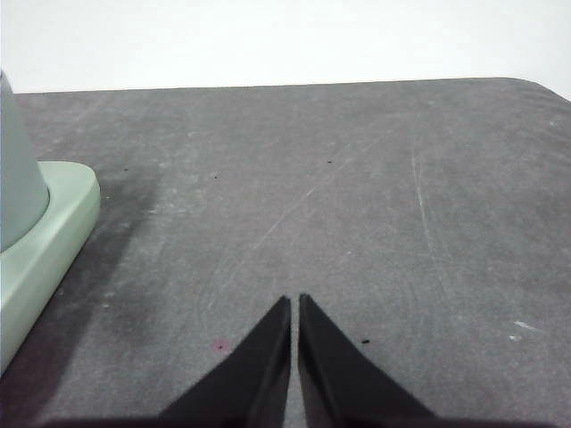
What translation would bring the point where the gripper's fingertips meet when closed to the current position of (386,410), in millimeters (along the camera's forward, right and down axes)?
(-56, 15, 3)

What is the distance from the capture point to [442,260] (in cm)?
31.1

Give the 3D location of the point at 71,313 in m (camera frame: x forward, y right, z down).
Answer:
(0.272, -0.149, 0.068)

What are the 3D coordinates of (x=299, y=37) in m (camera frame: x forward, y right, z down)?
(0.647, 0.011, -0.281)

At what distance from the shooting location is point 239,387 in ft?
0.244

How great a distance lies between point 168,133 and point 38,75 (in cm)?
31.6

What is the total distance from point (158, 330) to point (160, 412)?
0.185ft

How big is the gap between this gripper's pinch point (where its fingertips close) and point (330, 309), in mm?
155

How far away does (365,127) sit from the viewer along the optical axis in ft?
1.734

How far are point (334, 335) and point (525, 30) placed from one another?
74.0 cm

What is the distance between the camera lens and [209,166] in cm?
44.4

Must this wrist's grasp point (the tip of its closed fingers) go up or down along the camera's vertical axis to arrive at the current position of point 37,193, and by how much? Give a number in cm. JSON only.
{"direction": "up", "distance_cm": 4.2}

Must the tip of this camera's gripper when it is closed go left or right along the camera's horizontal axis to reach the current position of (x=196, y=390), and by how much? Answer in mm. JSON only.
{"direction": "left", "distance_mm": 18}

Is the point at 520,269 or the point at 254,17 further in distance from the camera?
the point at 254,17

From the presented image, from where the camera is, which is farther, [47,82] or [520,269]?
[47,82]

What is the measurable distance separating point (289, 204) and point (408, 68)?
43.0 centimetres

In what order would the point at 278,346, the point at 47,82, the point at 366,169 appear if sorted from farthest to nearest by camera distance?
the point at 47,82 > the point at 366,169 > the point at 278,346

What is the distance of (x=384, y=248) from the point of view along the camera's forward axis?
32.3 cm

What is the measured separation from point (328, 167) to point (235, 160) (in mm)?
105

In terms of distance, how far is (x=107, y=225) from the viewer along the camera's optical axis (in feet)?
1.167

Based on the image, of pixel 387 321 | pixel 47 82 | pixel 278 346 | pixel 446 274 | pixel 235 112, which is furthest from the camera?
pixel 47 82

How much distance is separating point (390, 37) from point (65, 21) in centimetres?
50.8

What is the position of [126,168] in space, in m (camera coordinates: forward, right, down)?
(0.443, -0.182, -0.048)

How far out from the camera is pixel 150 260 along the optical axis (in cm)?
31.5

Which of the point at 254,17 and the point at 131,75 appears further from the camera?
the point at 131,75

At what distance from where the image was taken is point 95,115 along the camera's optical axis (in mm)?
578

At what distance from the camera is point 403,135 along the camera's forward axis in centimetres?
50.4
